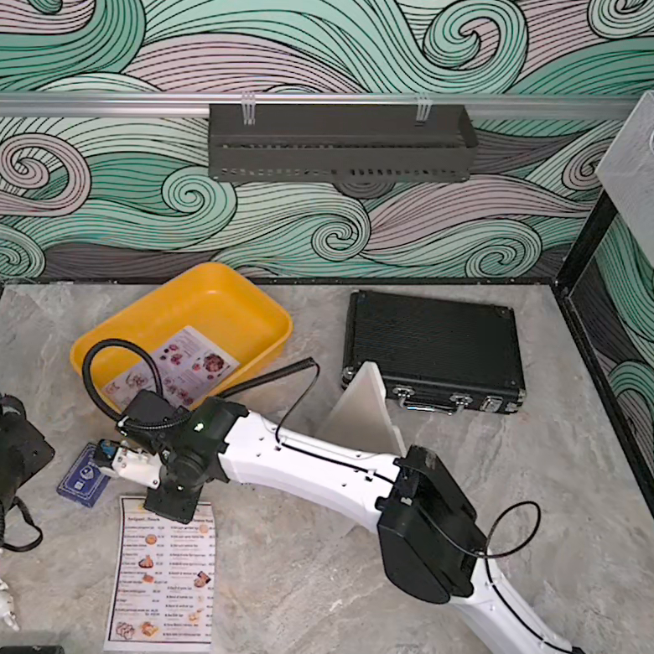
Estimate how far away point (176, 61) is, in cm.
94.9
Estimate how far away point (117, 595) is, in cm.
84.7
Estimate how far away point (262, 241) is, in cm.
121.2
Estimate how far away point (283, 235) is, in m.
1.208
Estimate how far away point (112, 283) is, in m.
1.248
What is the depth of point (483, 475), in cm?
96.6
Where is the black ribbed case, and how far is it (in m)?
(381, 326), 1.068 m
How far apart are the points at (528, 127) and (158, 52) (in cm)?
62.3
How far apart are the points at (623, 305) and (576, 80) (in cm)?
41.2
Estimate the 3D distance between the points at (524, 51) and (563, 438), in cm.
61.7
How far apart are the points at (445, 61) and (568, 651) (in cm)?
80.6
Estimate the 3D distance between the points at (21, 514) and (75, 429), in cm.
41.1
